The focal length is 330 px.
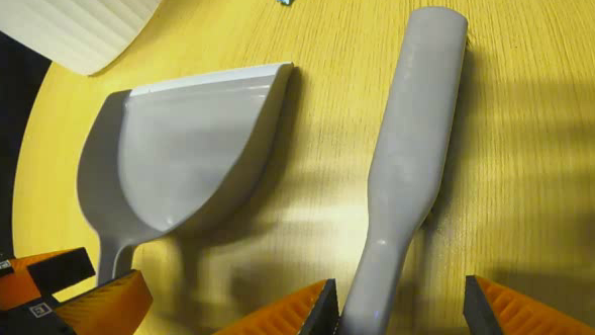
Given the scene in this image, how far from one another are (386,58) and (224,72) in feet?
0.486

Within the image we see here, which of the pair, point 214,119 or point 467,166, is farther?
point 214,119

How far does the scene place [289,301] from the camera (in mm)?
133

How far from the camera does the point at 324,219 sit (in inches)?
8.48

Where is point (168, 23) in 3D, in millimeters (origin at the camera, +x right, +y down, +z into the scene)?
(-186, -201, 365)

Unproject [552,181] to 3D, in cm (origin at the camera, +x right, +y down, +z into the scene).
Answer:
(15.8, 1.3, 15.7)

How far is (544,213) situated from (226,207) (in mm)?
212

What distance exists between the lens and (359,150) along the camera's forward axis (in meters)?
0.218

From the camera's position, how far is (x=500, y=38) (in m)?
0.194

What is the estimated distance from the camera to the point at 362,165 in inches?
8.44

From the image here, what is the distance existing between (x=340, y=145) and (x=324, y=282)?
0.113 metres

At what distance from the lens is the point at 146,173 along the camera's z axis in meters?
0.295

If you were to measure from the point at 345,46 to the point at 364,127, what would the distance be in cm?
8.5

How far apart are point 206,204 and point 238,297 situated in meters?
0.089

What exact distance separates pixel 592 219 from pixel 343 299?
175mm

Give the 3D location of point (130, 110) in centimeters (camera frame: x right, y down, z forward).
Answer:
(-19.5, -6.5, 32.9)

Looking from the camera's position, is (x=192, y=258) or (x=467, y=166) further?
(x=192, y=258)

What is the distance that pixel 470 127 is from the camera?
189mm

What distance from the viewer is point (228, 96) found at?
0.913 feet

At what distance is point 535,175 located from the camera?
0.163 metres
